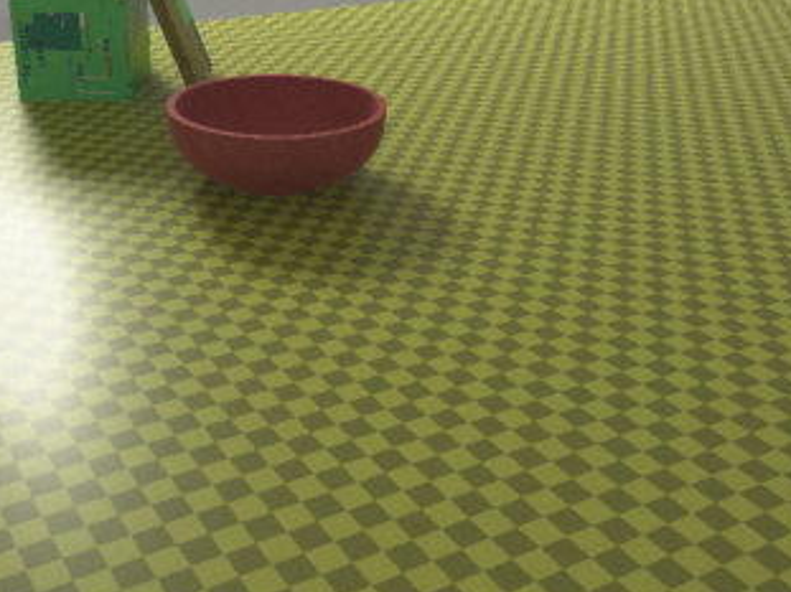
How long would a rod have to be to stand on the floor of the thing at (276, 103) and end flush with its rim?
28 millimetres
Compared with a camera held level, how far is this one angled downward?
27°
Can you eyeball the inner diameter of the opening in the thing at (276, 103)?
89 millimetres
